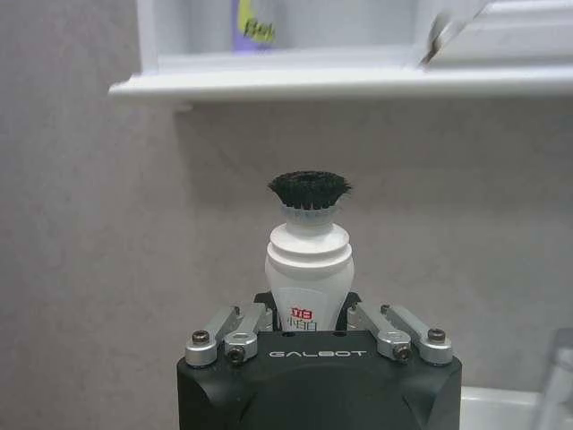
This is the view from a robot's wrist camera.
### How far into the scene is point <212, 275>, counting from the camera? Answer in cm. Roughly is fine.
51 centimeters.

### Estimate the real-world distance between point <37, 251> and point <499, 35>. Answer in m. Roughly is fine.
0.65 meters.

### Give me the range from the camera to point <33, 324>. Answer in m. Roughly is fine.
0.57 meters.

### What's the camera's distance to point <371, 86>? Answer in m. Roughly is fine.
0.32 meters.

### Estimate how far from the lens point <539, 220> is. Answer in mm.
432 millimeters.

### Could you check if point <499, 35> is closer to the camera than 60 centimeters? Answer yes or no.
Yes.

